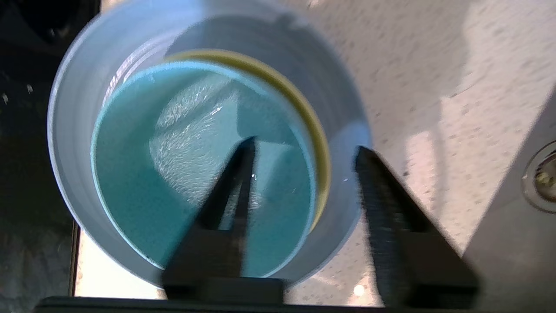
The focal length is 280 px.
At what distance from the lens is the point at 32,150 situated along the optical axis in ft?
0.639

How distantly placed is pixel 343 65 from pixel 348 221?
0.098 metres

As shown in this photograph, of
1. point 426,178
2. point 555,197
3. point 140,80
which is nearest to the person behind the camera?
point 140,80

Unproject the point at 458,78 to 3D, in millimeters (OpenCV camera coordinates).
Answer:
(110, -50, 171)

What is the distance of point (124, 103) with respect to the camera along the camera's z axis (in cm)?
15.2

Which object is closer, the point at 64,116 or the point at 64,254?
the point at 64,116

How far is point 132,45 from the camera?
0.164 meters

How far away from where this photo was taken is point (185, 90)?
0.542 ft

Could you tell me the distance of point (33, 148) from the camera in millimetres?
194

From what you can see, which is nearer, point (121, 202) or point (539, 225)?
point (121, 202)

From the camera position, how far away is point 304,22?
16.0 centimetres

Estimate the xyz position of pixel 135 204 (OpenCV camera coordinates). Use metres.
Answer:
(-0.089, 0.027, 0.175)

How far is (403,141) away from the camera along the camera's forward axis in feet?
0.599

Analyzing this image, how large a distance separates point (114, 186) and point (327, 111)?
0.452 feet

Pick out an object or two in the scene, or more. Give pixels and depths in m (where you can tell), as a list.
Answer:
- grey-blue plate [78, 108]: 0.168 m
- yellow-green bowl [319, 144]
- teal bowl [174, 173]: 0.187 m

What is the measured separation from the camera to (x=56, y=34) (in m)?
0.172

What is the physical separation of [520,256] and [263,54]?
513 millimetres

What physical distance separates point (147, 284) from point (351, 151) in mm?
186
